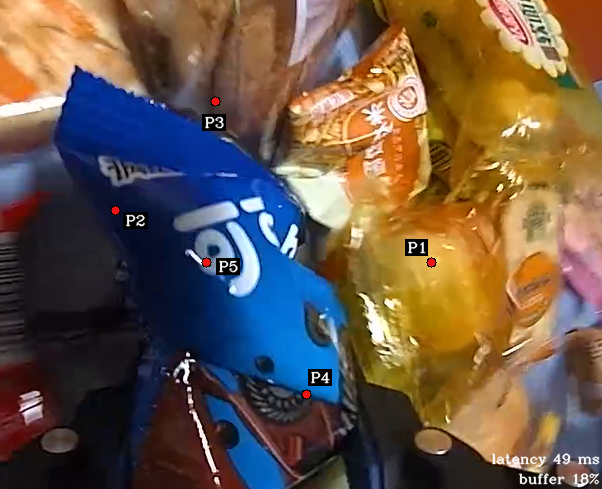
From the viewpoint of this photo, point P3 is 111mm away.
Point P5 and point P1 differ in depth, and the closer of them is point P5.
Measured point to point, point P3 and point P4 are 70mm apart.
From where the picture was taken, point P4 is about 86mm away.
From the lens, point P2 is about 80mm away.
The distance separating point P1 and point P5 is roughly 66mm.
